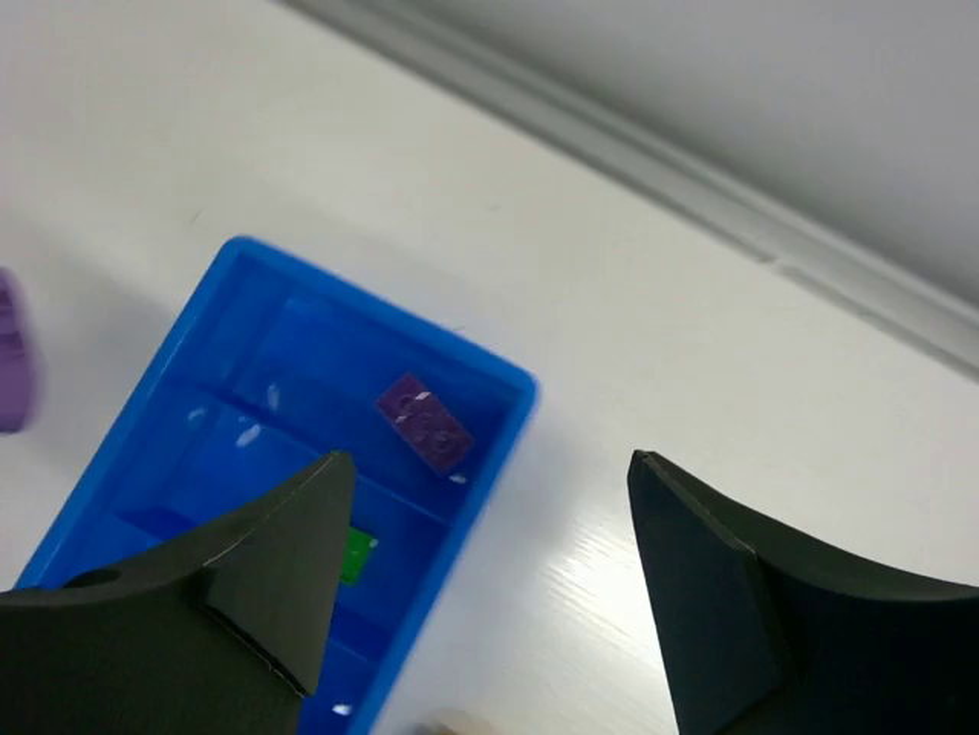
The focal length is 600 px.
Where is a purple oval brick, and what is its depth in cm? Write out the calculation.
Position in the image: (413, 409)
Endpoints: (392, 387), (460, 460)
Span in pixels = √((460 − 392)² + (460 − 387)²) = 100 px
Real span ≈ 6.3 cm
Depth = focal length × real span / span in pixels = 600 × 6.3 / 100 = 37.8 cm
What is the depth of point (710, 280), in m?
0.414
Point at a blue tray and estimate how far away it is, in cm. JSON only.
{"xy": [273, 366], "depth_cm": 40.5}
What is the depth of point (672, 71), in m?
0.394
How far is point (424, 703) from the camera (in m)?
0.367
